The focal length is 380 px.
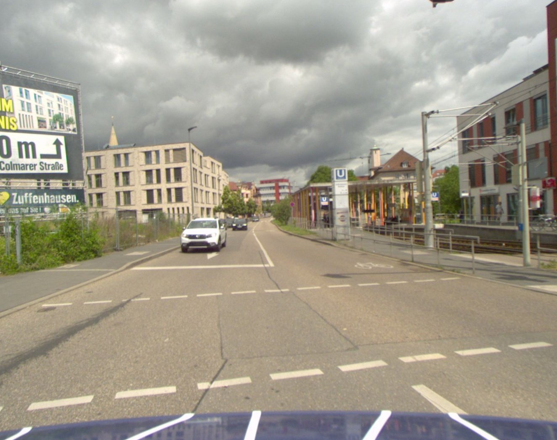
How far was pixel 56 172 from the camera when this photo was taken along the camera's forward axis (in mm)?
15351

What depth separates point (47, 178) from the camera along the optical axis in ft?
49.5

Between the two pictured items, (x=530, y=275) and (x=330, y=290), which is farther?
(x=530, y=275)

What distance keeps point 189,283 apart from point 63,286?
3.13 meters

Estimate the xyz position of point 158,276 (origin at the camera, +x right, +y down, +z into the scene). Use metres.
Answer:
(-3.52, 1.63, 10.84)

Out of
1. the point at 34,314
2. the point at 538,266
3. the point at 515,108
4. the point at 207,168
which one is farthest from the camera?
the point at 207,168

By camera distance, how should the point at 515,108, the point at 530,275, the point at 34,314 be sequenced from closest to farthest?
the point at 34,314 → the point at 530,275 → the point at 515,108

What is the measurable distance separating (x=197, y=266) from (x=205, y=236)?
380 centimetres

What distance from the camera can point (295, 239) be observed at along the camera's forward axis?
2660 cm

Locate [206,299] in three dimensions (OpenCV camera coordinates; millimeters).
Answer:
(-1540, 1639, 7848)

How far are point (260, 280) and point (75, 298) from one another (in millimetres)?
4323

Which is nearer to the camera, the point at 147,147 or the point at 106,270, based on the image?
the point at 106,270

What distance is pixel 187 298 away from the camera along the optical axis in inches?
309

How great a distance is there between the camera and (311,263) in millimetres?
13145

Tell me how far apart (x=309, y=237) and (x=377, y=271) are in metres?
15.4

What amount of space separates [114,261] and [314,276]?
7710mm

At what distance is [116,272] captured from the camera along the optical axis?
11.4m

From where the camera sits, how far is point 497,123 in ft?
126

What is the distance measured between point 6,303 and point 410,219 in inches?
1841

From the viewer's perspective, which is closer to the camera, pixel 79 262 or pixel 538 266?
pixel 538 266

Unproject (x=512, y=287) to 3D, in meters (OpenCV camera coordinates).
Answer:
(4.99, 1.44, 8.57)

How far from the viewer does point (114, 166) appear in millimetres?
65961

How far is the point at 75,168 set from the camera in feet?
52.5
